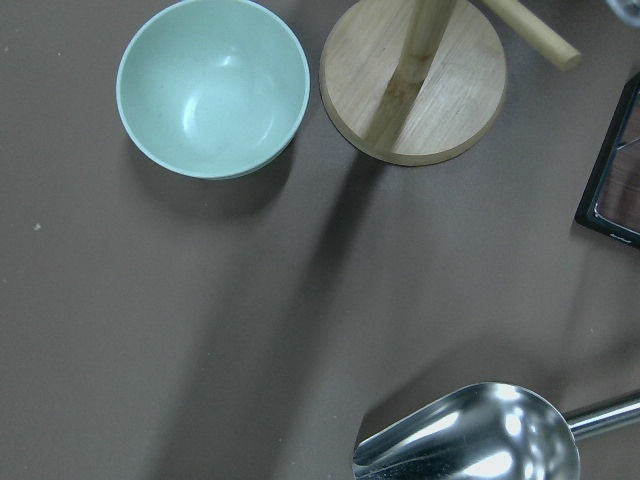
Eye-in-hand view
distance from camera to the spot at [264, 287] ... 35.4 centimeters
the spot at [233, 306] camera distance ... 35.3 centimeters
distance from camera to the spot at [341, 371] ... 34.5 centimeters
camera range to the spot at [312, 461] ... 33.6 centimeters
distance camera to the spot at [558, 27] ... 37.8 centimeters
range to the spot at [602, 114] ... 36.7 centimeters
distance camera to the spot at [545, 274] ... 35.1 centimeters
